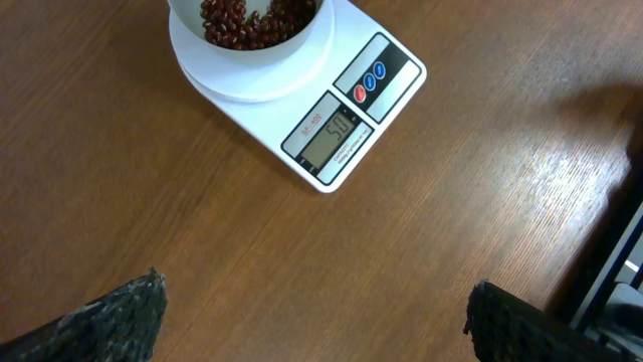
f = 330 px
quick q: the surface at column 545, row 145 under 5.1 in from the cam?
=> no
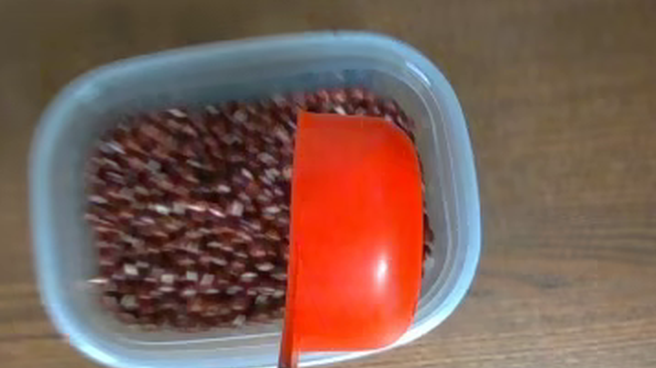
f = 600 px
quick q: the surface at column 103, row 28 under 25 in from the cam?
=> yes
